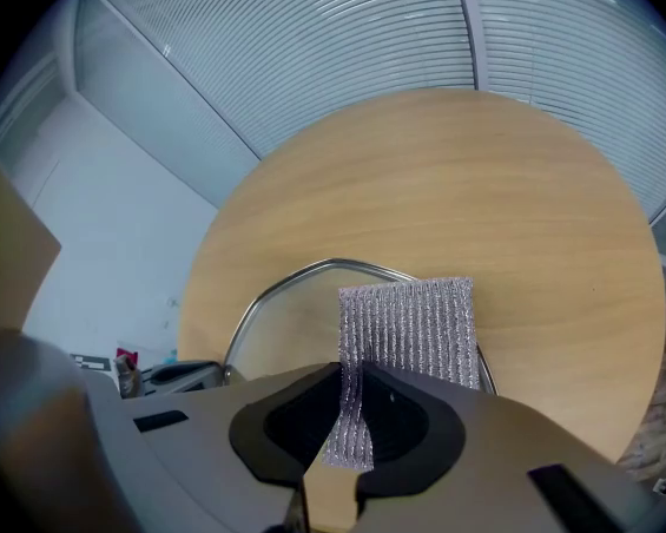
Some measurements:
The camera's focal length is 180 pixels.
1. How far back from the lens is the spot at pixel (224,353)? Give it in cm. A rough figure will do. Leave out the unit.
23
2. Which of the spot at pixel (397,166) and the spot at pixel (304,137) is at the greater distance from the camera?
spot at pixel (304,137)
3. the spot at pixel (263,331) vs the spot at pixel (276,143), which is further away
spot at pixel (276,143)
4. dist the spot at pixel (397,166) to the spot at pixel (276,143)? Give it in cm. A rough figure will do. Leave out the unit.
82
5. Is it the spot at pixel (209,290) or the spot at pixel (323,260) that's closer to the camera?
spot at pixel (323,260)
